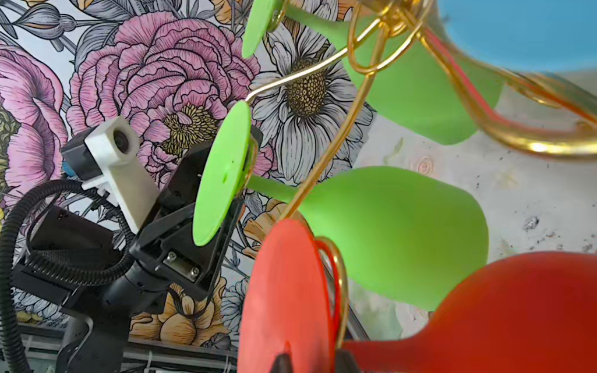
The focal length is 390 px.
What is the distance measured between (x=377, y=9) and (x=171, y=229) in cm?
21.6

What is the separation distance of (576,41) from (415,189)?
0.19 m

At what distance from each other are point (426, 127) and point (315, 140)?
1.632 feet

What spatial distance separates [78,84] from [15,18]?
0.371 ft

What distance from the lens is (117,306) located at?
1.269 feet

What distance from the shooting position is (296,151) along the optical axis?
0.76 metres

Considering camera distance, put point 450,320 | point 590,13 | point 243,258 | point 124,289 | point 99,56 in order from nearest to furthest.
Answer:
point 590,13 < point 450,320 < point 124,289 < point 99,56 < point 243,258

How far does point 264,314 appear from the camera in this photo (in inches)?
5.19

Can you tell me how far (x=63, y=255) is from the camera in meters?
0.35

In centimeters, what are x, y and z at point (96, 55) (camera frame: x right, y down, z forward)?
(-31.5, -19.4, 60.7)

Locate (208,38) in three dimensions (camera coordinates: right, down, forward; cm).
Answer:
(-15.0, -23.5, 64.3)

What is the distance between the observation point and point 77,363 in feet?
1.24

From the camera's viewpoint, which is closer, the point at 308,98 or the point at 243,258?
the point at 308,98

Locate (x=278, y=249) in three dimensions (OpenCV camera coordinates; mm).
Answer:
(-6, 18, 126)

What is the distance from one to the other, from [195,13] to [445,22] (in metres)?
0.63

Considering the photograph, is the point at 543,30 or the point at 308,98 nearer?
the point at 543,30

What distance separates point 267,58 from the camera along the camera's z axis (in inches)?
26.90

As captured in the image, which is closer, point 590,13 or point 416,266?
point 590,13

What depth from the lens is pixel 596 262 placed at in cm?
13.6

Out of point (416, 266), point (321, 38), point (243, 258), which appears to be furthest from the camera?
point (243, 258)

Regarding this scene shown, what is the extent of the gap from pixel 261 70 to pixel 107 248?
418 millimetres

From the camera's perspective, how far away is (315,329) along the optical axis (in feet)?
0.30

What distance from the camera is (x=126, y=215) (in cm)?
32.3
